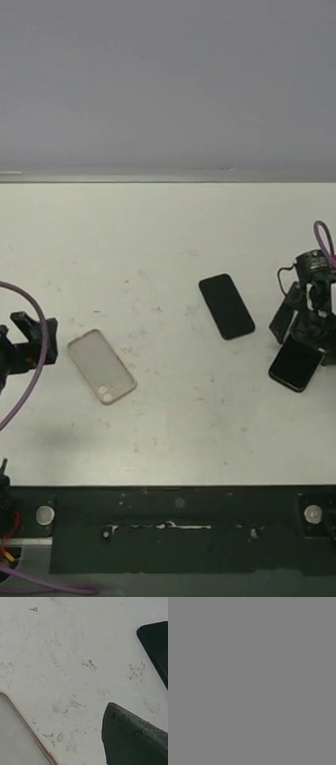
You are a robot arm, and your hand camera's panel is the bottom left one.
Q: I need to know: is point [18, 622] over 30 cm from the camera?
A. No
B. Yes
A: B
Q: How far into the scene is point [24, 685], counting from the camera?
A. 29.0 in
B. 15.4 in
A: B
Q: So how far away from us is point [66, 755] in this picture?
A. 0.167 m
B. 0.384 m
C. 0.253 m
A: B
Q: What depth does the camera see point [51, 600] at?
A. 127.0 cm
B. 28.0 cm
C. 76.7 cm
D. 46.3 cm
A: D
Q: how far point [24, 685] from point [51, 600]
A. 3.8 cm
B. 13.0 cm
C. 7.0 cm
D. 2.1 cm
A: B
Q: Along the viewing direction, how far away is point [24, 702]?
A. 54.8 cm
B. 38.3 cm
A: B
